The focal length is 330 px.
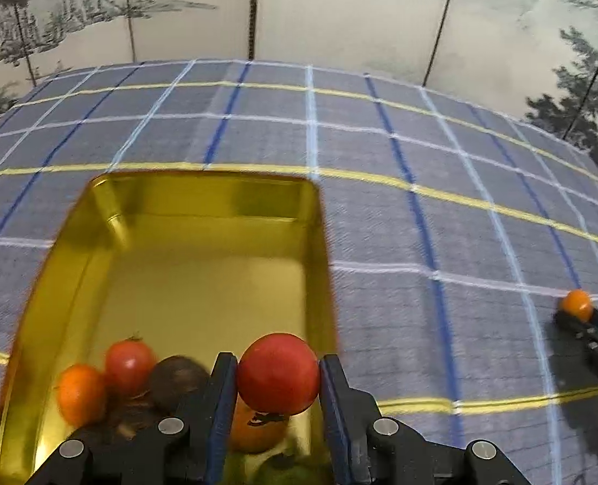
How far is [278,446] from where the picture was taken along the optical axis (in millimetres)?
159

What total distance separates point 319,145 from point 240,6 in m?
0.65

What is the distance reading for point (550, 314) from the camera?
24.5 cm

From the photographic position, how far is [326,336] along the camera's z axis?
175 mm

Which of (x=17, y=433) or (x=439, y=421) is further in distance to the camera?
(x=439, y=421)

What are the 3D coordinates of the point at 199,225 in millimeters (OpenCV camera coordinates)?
(-79, -14, 256)

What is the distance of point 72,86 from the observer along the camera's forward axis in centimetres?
44.9

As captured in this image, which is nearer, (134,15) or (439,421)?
(439,421)

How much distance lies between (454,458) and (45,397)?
0.22 m

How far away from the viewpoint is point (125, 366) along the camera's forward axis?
0.15m

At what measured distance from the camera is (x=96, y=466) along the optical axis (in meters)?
0.05

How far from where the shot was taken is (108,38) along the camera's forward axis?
0.86 m

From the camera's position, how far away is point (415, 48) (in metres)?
0.77

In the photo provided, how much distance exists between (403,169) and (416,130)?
0.11 metres

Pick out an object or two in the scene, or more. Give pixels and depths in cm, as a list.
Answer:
- red tomato (278, 379): 10.0 cm
- dark brown fruit (178, 382): 14.9 cm
- gold tin (188, 213): 25.9 cm

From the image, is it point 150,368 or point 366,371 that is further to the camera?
point 366,371

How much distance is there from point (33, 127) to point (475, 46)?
1014 mm

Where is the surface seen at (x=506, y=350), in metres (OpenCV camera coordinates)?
(0.165, 0.080, 0.216)
